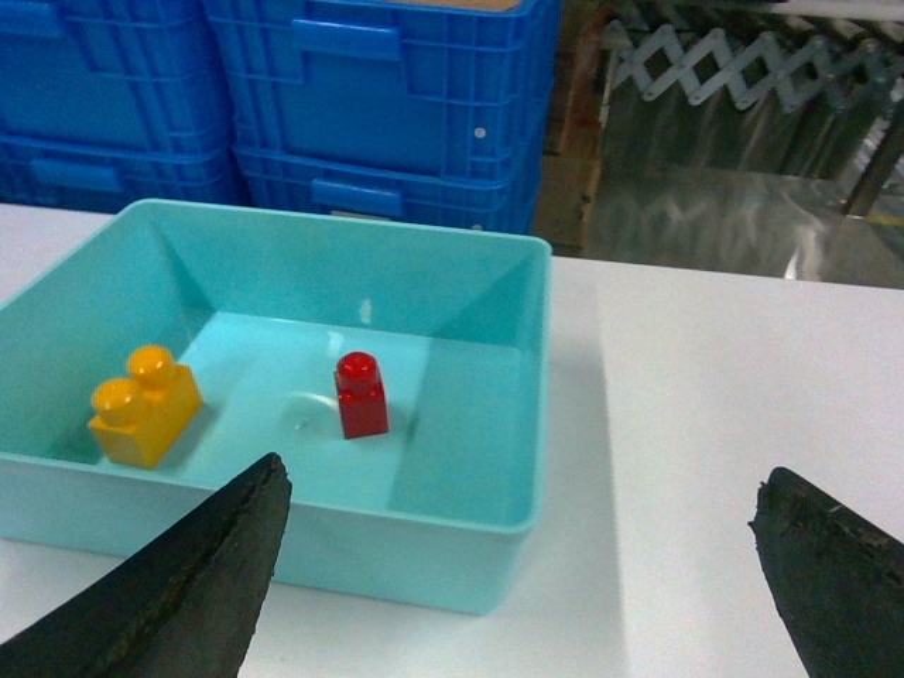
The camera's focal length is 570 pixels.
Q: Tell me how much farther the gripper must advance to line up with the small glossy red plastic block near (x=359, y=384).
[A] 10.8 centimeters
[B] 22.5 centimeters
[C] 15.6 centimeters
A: B
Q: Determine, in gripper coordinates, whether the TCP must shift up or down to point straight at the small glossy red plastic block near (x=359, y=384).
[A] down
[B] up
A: A
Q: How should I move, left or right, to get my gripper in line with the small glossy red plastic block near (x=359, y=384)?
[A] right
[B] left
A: B
